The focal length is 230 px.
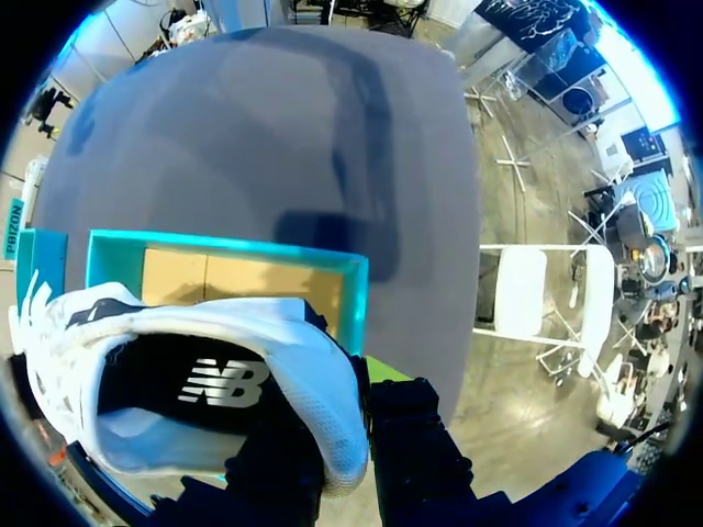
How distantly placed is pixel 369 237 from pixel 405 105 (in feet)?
0.95

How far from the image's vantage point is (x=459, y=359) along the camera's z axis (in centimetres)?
36.0

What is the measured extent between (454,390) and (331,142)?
49.2 centimetres

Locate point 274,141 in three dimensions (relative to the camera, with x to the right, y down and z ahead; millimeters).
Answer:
(-127, -215, 334)

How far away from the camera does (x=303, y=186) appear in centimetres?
33.7

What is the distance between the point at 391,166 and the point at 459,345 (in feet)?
1.08

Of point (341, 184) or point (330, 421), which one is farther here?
point (341, 184)

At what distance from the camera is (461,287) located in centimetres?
36.4

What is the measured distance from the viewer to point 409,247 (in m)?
0.35

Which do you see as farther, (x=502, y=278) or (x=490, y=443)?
(x=490, y=443)

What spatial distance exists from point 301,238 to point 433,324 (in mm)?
248

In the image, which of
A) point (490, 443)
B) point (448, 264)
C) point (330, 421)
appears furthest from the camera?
point (490, 443)

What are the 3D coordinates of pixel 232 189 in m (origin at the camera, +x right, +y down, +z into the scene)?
(-0.188, -0.127, 0.323)

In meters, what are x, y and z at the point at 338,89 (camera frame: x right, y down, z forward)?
(-0.021, -0.349, 0.353)

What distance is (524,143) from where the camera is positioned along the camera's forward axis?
1.35 meters

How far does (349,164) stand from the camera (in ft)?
1.14

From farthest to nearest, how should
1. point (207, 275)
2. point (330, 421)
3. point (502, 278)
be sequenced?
point (502, 278) → point (207, 275) → point (330, 421)

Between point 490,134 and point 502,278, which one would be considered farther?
point 490,134

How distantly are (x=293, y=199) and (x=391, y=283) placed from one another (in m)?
0.20

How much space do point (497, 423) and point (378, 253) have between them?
1.82 m

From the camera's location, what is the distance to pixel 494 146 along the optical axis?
1294mm

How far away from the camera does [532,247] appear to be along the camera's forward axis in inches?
31.51

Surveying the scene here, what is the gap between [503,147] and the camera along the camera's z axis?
4.291 feet
